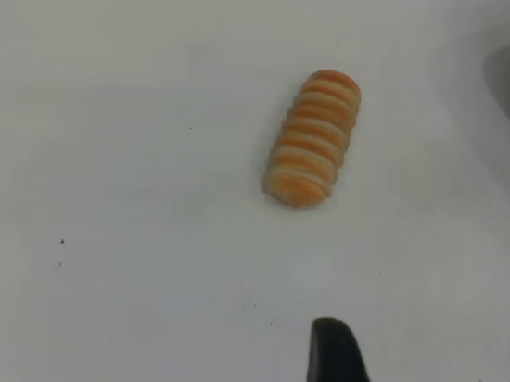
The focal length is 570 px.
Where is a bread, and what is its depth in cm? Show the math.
Pixel: (312, 150)
Edge pixels: (281, 126), (346, 150)
Span in the image = sqrt((346 - 281)^2 + (150 - 126)^2) = 69 px
Physical span ≈ 6.4 cm
Distance = focal length * physical span / span in the image = 570 * 6.4 / 69 = 52.9 cm
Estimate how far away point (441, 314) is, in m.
0.51
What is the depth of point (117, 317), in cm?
47.1
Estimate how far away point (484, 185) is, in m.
0.56
